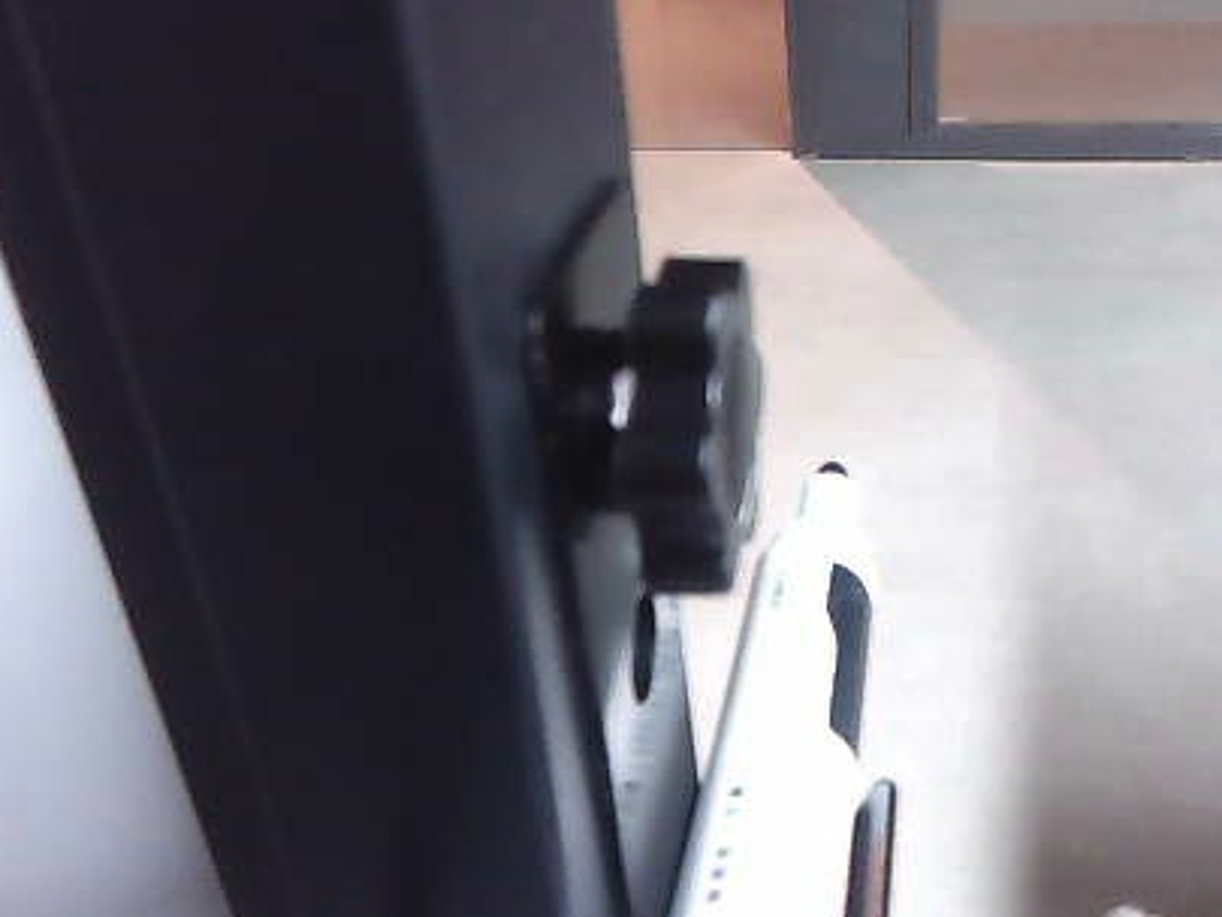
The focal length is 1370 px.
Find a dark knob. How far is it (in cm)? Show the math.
Location: (689, 435)
Endpoints: (675, 590), (695, 259)
Span in the image = √((695 - 675)² + (590 - 259)²) = 332 px
Actual span ≈ 2.3 cm
Depth = focal length · actual span / span in the image = 1370 · 2.3 / 332 = 9.5 cm
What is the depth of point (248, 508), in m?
0.084
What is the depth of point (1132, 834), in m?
1.238
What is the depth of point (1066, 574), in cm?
156.5
